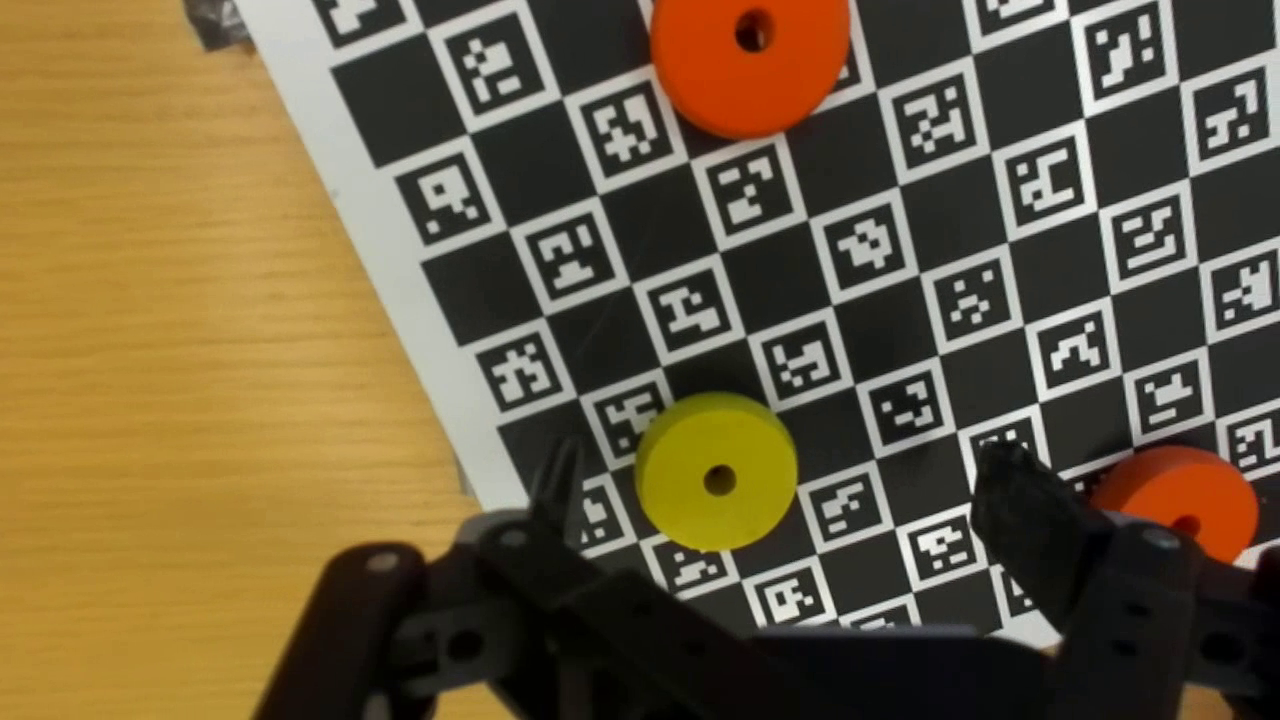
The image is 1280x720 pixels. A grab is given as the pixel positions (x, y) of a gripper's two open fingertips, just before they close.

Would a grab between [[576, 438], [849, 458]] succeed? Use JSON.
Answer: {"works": true}

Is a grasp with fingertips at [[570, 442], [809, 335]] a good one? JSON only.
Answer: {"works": false, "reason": "slips"}

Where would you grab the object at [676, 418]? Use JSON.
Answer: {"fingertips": [[593, 503], [833, 427]]}

